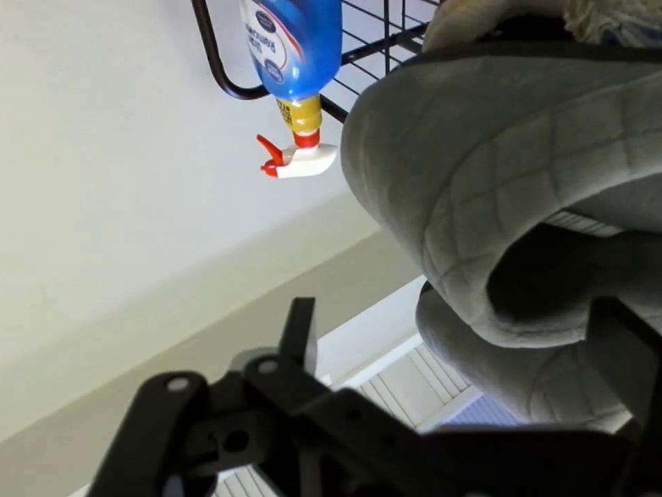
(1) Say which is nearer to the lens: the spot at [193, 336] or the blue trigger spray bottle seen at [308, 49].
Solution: The blue trigger spray bottle seen at [308, 49]
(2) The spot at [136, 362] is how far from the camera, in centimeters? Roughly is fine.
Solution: 125 cm
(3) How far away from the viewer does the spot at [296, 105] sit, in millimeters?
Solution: 569 mm
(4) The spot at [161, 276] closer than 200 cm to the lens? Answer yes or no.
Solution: Yes
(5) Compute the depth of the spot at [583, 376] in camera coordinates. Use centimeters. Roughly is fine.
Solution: 19 cm
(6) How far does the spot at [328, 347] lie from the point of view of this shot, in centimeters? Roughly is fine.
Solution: 133 cm
